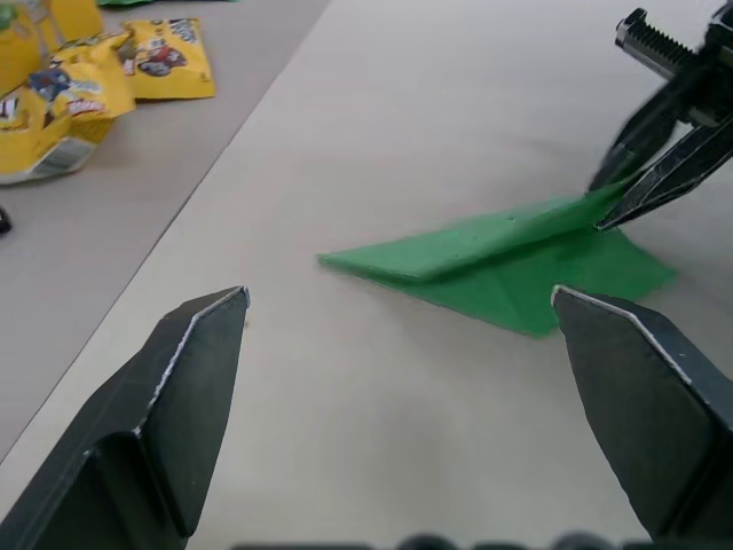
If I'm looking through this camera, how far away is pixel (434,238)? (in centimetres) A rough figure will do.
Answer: 22cm.
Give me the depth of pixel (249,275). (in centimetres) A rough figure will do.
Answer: 22cm.
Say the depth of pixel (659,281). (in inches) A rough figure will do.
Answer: 8in.
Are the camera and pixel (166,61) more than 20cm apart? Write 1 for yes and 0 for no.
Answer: 1
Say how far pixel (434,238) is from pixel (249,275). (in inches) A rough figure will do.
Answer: 4in.
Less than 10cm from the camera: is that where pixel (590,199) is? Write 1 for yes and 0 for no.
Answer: 0
